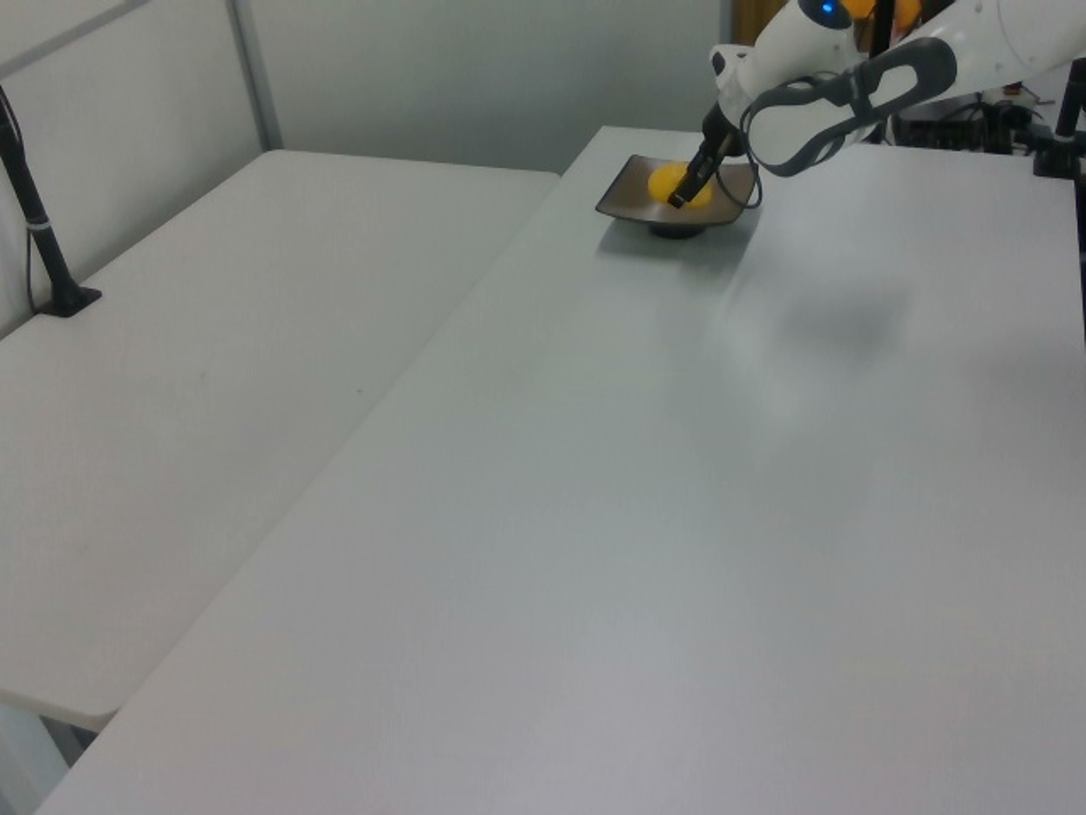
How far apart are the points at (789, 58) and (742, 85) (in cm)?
8.3
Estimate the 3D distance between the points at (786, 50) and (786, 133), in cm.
12.3
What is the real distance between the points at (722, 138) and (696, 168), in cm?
5.1
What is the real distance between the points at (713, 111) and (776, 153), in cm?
20.4
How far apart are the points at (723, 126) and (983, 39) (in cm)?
38.1
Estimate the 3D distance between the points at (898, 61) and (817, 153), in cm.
14.1
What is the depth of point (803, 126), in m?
1.163
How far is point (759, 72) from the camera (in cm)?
126.9
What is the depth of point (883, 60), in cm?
108.5
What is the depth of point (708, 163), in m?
1.398
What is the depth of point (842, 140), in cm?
121.6
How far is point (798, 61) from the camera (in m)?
1.229
